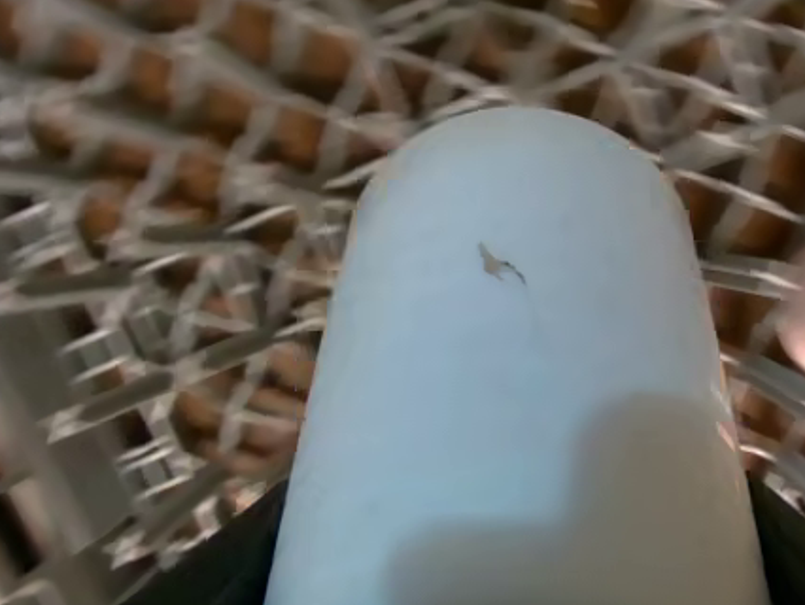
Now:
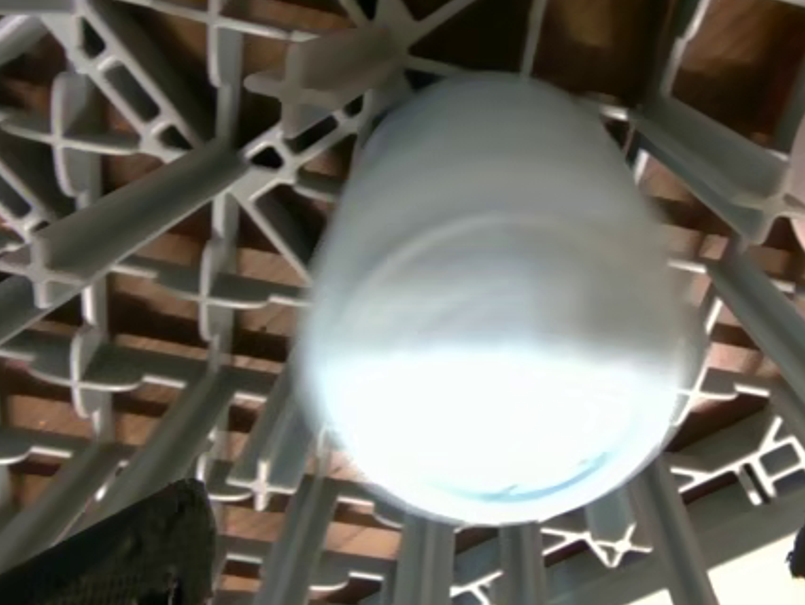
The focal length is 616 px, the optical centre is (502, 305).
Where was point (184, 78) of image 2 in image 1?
hidden
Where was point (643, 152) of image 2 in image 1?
[699, 282]
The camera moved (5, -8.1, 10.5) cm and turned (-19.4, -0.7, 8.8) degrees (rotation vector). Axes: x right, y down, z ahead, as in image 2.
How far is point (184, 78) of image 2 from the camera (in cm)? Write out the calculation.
Match in image 1: hidden, so can't triangulate
Depth ≈ 16.4 cm
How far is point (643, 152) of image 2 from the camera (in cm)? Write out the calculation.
Match in image 1: (699, 282)
Lens distortion: small
Corrected for the turn = (699, 282) rotated by (19.4, 0.7, -8.8) degrees = (701, 28)
Disparity in y = 28 - 152 = -124 px
Pixels from centre = 28 - 305 = -277 px
Depth = (focal length * move down - pixels from centre * move ahead) / disparity = (616 * (-8.1) - (-277) * 10.5) / (-124) = (-4989.6 - (-2908.5)) / (-124) = -2081.1 / (-124) = 16.8 cm
